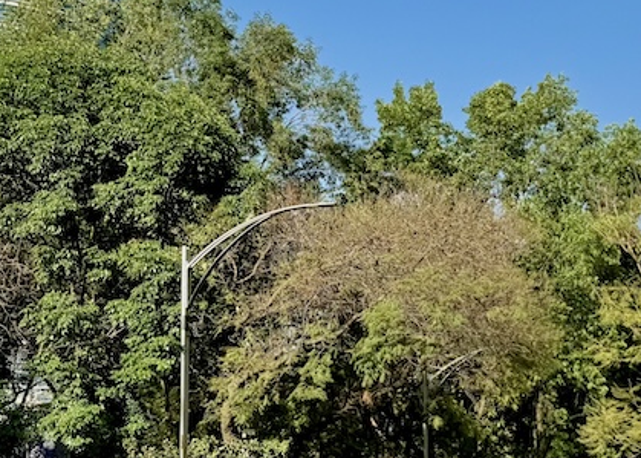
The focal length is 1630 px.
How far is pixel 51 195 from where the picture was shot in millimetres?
43329

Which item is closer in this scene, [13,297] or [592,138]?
[13,297]

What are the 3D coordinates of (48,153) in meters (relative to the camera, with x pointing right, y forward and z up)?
(-7.34, 43.76, 2.01)

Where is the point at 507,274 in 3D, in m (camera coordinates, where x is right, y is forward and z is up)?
(5.44, 48.20, -1.33)

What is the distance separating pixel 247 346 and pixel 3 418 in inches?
290

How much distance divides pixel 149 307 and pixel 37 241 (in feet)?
13.3

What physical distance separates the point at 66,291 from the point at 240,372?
203 inches

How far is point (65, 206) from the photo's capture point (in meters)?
43.1

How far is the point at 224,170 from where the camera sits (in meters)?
45.6

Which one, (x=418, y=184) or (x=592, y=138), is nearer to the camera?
(x=418, y=184)

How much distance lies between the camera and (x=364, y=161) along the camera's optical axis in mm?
63339

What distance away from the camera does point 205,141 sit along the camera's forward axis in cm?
4396

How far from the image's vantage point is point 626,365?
65827 millimetres

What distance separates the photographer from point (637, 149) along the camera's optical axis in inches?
2637

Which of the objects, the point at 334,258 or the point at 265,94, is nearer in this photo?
the point at 334,258

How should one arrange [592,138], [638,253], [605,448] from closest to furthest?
[638,253] < [605,448] < [592,138]

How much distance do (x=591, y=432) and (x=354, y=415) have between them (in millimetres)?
7203

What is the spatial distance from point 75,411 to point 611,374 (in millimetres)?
30267

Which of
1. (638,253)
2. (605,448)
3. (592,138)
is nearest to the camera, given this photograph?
(638,253)

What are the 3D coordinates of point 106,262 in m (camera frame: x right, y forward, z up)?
(-5.72, 43.56, -0.90)

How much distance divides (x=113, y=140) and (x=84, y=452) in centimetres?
870

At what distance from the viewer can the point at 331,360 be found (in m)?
45.2

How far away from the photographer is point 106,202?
43415 mm
